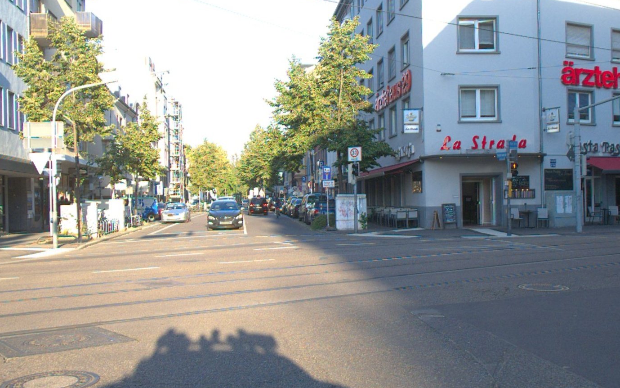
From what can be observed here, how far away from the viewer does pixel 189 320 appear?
8910 mm

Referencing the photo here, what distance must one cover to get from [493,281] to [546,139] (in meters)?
24.1

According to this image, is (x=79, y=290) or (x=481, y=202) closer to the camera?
(x=79, y=290)

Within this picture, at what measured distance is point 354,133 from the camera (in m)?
34.9

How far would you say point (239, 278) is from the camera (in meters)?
13.6

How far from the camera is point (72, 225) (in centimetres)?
3243

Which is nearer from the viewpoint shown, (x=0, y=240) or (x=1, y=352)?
(x=1, y=352)

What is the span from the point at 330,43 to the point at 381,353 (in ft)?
100

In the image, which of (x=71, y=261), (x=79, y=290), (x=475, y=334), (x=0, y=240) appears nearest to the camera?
(x=475, y=334)

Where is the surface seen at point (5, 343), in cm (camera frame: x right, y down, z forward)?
(-322, 150, 766)

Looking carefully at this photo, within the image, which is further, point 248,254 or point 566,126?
point 566,126

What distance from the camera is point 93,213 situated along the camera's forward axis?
32443mm

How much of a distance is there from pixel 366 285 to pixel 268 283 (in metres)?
1.77

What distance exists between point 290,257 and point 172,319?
8945 millimetres

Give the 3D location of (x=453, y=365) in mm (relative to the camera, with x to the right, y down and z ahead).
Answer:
(1266, 1443, 6404)

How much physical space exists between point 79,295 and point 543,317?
6992mm

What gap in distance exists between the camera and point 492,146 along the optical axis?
1286 inches

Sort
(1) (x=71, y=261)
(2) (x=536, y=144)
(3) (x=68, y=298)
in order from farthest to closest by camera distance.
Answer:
1. (2) (x=536, y=144)
2. (1) (x=71, y=261)
3. (3) (x=68, y=298)

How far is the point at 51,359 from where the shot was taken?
21.8ft

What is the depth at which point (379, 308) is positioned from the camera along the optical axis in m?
9.55

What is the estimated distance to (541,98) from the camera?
34.4m

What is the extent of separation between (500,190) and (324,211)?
9893mm

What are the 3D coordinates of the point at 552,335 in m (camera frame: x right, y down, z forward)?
(2.61, 1.44, 7.81)
